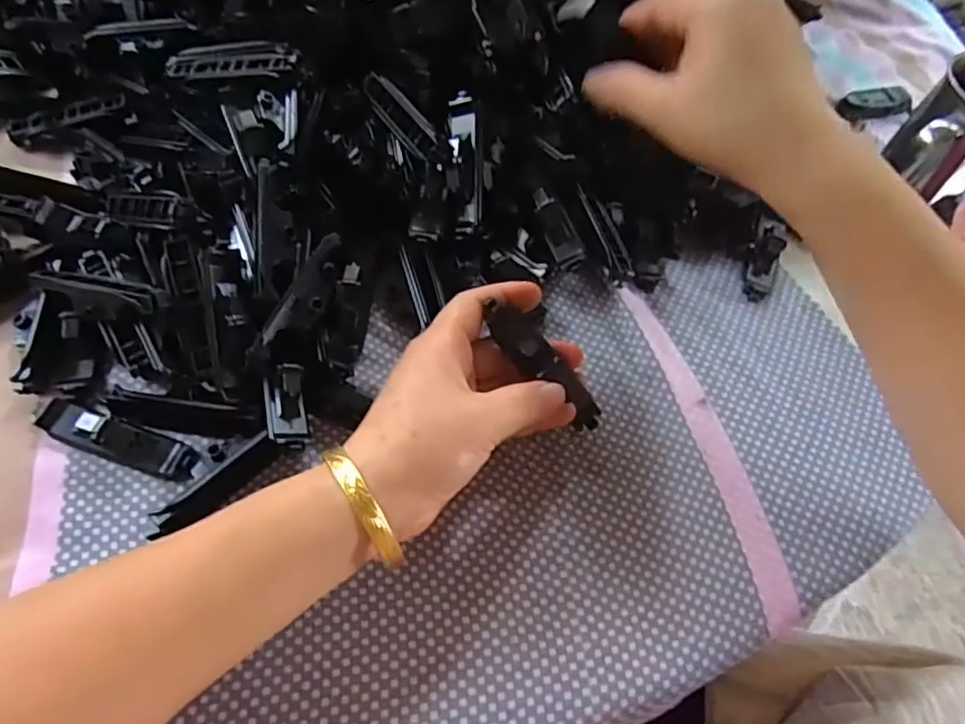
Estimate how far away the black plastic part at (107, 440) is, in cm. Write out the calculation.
Edges: (40, 413), (193, 468)
Actual span ≈ 7.6 cm
Span in pixels = sqrt((193 - 40)^2 + (468 - 413)^2) = 163 px
Focal length ≈ 590 px
Distance = focal length * actual span / span in pixels = 590 * 7.6 / 163 = 27.5 cm
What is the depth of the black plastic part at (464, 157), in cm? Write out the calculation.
Edges: (463, 92), (471, 234)
Actual span ≈ 8.0 cm
Span in pixels = sqrt((471 - 463)^2 + (234 - 92)^2) = 142 px
Distance = focal length * actual span / span in pixels = 590 * 8.0 / 142 = 33.2 cm
